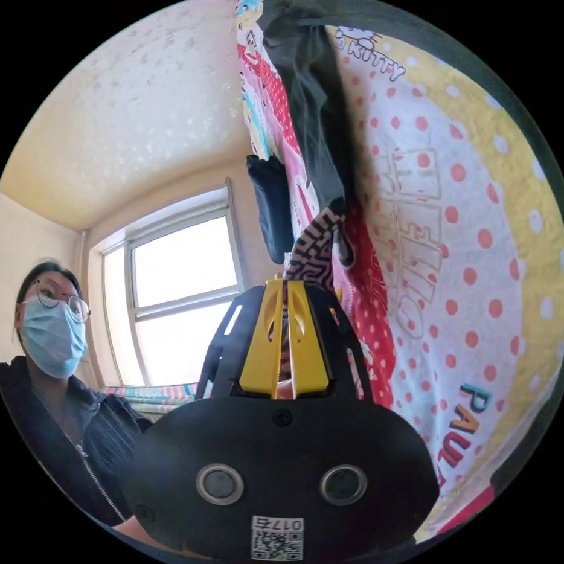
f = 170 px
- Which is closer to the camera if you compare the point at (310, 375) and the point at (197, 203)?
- The point at (310, 375).
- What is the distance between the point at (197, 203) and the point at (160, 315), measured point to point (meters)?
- 1.14 meters.
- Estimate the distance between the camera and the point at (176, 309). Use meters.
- 1.36 meters.
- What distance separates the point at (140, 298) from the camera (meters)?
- 1.40 meters.
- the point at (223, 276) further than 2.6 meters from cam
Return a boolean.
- False
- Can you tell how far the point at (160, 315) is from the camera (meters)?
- 1.36 meters.
